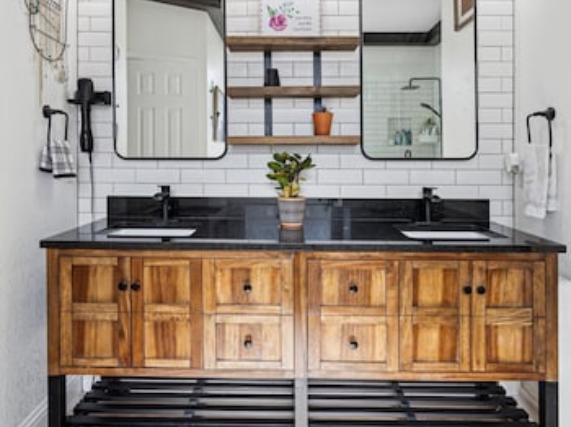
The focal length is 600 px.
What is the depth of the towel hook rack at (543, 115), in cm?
262.3
